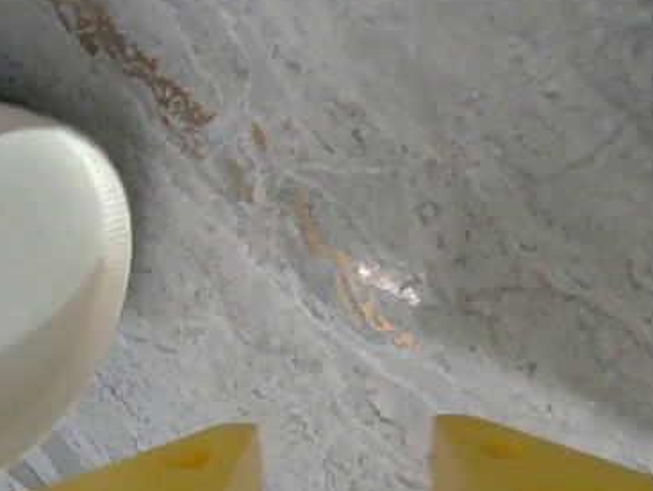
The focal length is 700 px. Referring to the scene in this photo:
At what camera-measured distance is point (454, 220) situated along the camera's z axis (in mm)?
111

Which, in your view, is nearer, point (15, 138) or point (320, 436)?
point (15, 138)

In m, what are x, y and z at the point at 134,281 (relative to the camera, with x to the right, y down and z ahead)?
(-0.040, 0.007, 0.148)

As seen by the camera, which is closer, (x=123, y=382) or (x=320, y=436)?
(x=320, y=436)

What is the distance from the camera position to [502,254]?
0.357 ft

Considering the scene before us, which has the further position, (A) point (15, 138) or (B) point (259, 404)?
(B) point (259, 404)

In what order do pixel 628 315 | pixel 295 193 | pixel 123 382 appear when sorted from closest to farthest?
1. pixel 628 315
2. pixel 295 193
3. pixel 123 382

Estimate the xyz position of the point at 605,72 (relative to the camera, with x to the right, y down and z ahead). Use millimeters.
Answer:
(39, -24, 94)

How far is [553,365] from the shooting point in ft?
0.361

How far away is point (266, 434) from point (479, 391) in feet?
0.153

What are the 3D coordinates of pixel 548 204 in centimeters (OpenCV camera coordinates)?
(3.3, -0.6, 10.3)

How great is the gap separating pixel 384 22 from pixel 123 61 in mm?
55

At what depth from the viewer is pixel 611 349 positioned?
4.14 inches

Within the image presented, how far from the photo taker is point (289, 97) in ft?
0.389

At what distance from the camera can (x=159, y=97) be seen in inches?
5.18

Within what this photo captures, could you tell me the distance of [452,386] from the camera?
119 mm

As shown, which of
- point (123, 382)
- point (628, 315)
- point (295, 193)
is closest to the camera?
point (628, 315)

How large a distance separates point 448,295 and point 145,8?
0.076 m

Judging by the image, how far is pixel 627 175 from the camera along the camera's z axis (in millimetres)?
97

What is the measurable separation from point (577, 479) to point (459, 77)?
0.059 m

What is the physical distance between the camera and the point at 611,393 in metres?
0.107

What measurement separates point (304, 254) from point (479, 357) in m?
0.035
